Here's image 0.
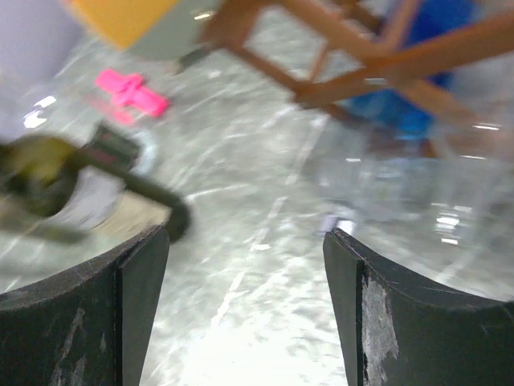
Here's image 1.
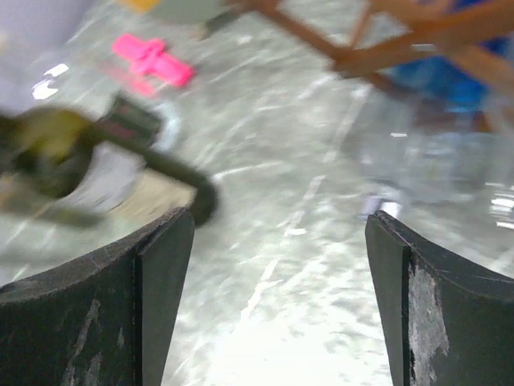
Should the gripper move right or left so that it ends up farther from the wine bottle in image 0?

Right

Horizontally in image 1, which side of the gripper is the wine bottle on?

Left

